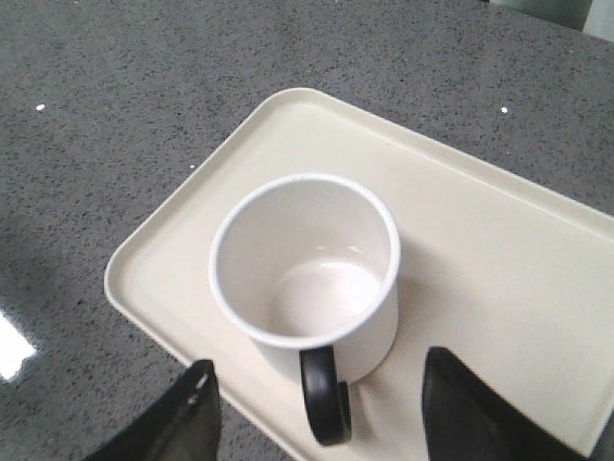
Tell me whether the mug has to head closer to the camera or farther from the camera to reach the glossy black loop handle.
closer
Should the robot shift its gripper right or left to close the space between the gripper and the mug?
left
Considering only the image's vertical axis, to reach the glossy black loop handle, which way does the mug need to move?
down
